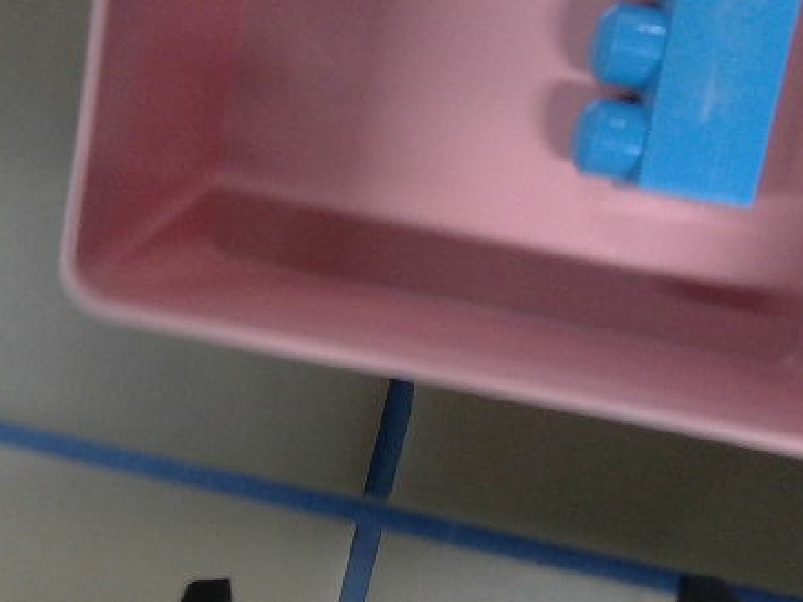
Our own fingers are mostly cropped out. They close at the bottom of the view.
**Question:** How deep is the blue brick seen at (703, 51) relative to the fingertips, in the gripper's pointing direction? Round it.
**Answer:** Roughly 5 inches

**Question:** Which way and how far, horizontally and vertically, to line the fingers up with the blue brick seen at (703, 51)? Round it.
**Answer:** 3 inches to the right; 5 inches up

